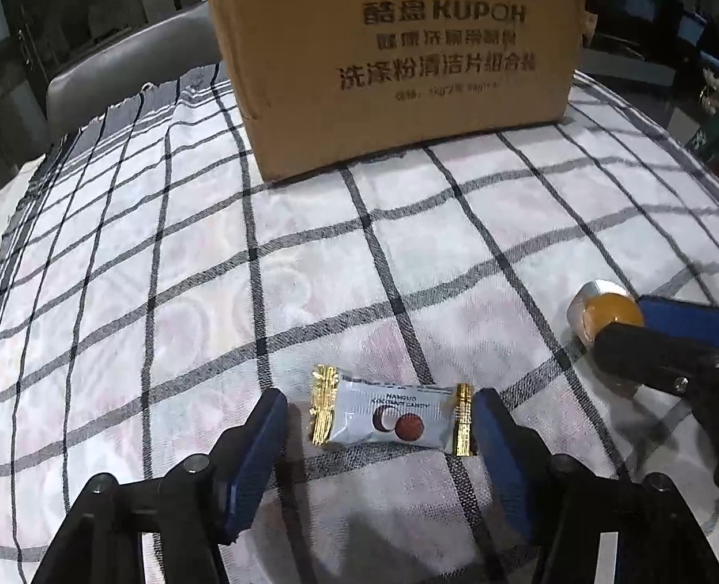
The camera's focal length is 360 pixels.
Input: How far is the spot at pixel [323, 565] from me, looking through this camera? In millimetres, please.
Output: Depth: 92 mm.
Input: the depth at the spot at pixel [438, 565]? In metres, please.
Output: Around 0.089 m.
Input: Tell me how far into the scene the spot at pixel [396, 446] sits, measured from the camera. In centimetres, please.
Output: Approximately 11.5 cm.
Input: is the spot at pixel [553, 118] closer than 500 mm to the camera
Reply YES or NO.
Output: YES
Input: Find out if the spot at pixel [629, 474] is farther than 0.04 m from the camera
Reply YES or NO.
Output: YES
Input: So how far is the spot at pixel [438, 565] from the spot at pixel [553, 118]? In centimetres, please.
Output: Roughly 29.4 cm in a straight line.
